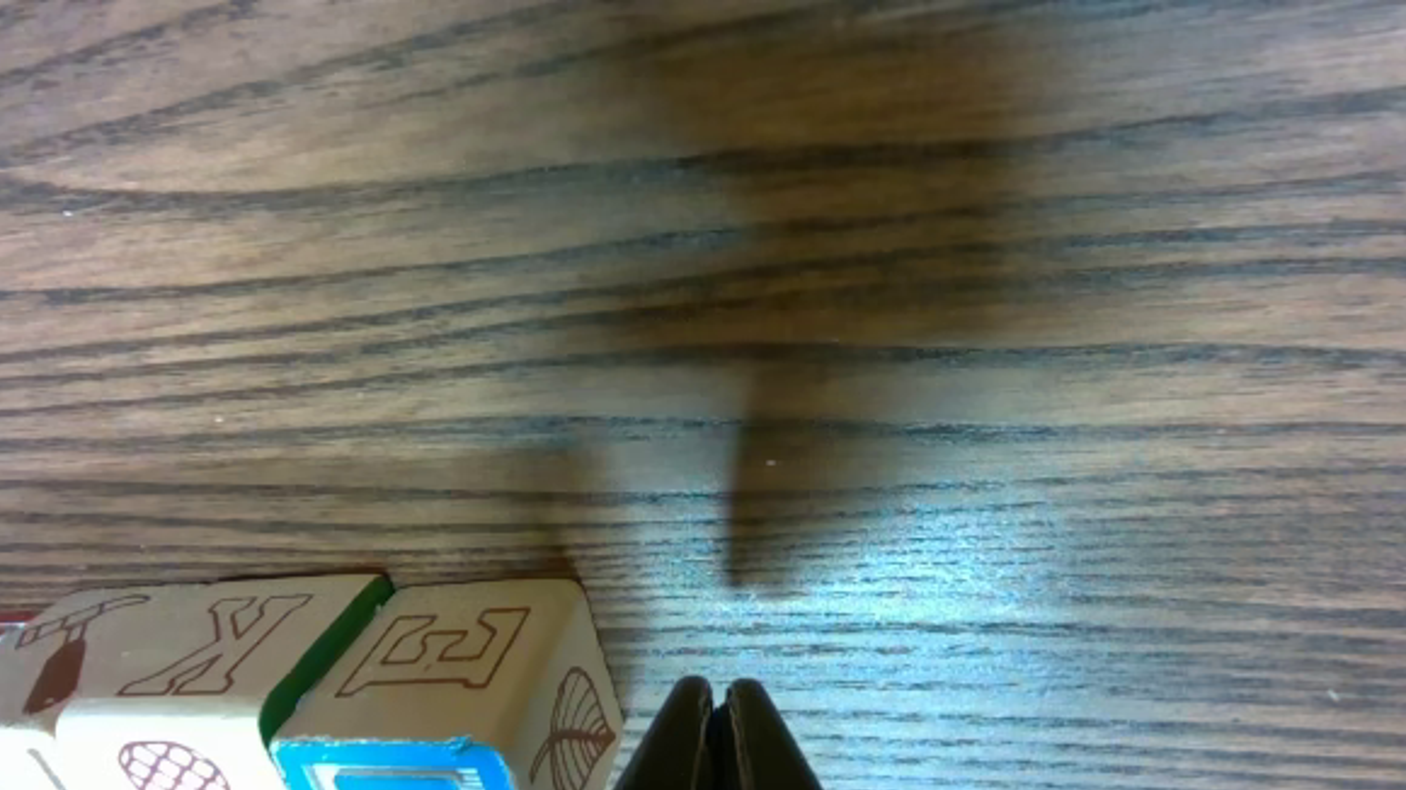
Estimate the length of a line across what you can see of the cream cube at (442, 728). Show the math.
Actual span ~ 4.5 cm
Endpoints: (276, 734), (618, 722)
Apparent span = sqrt((618 - 276)**2 + (734 - 722)**2) = 342 px
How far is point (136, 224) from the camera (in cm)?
9.8
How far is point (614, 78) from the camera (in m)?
0.08
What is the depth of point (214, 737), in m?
0.09
